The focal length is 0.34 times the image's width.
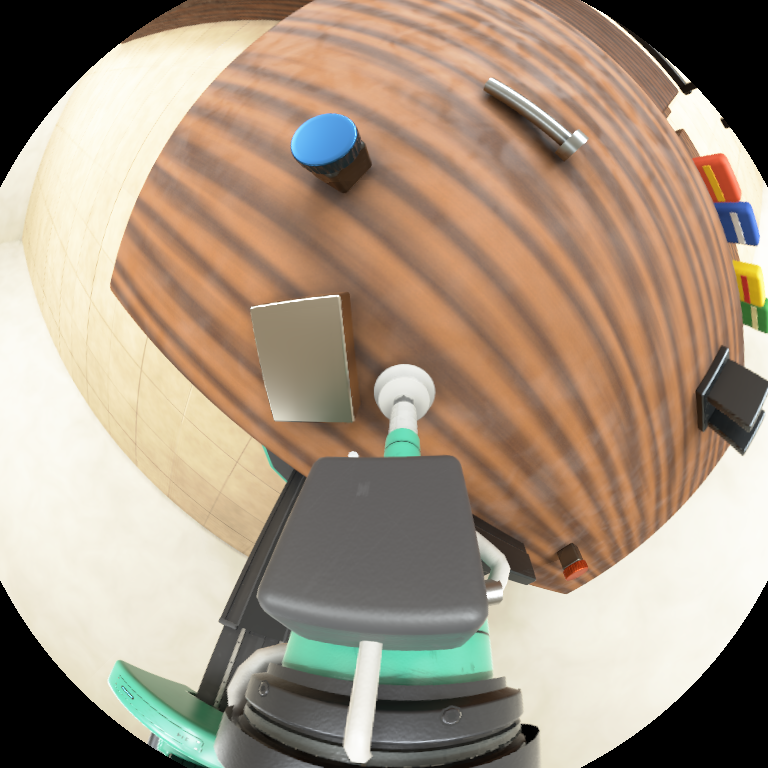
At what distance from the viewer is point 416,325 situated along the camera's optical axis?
0.598 feet

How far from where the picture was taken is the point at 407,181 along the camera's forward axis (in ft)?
0.463

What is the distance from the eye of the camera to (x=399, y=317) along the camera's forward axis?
0.181m

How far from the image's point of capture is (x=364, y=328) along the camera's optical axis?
0.186m

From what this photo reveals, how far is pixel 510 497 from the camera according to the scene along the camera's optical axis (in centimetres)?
24.3

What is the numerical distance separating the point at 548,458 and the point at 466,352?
0.485ft

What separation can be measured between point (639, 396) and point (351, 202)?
1.085ft

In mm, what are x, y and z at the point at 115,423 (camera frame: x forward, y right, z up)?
(1423, -2420, -356)

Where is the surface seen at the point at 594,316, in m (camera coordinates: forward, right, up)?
(0.162, 0.176, 0.056)

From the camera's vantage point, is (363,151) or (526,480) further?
(526,480)

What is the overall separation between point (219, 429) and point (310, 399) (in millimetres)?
1400

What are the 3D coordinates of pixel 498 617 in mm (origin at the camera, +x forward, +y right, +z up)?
(1221, 838, -1709)

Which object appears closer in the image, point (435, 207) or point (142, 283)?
point (435, 207)

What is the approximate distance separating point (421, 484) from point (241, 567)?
9.054 ft

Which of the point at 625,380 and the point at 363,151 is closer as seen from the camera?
the point at 363,151

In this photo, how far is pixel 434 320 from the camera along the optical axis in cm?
18.0

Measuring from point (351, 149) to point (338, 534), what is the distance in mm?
158

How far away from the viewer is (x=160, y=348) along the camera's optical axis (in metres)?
0.208

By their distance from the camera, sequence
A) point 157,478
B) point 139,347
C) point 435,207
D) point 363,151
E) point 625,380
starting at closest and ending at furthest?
point 363,151, point 435,207, point 625,380, point 139,347, point 157,478

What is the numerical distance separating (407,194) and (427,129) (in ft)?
0.197

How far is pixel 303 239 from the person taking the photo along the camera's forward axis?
163 millimetres

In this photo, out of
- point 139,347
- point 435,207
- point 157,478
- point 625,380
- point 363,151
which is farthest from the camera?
point 157,478

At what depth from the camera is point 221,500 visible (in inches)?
60.24
